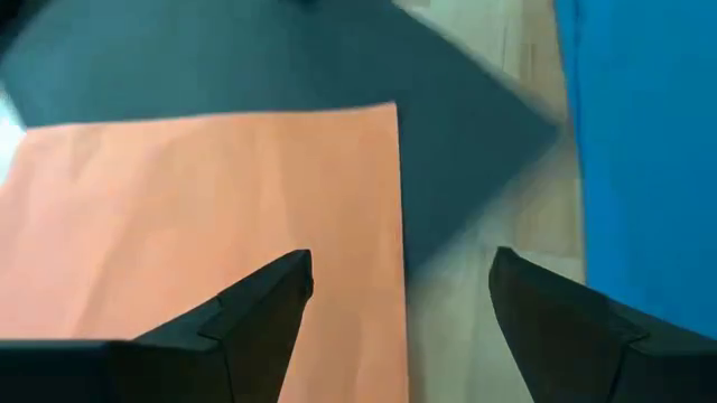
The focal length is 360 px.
<question>Is distance camera to the point at column 441, row 226 smaller than 0.1 meters? (yes/no)</question>
<answer>No.</answer>
<question>Distance between the point at column 505, row 118 and the point at column 441, row 226 please
[m]</question>
<answer>The distance is about 0.073 meters.</answer>
<question>What distance is there between the point at column 668, row 236 and the point at column 308, row 34? [m]</question>
<answer>That's roughly 0.227 meters.</answer>
<question>What's the camera's distance to the point at column 635, row 162? [m]</question>
<answer>Close to 0.179 meters.</answer>
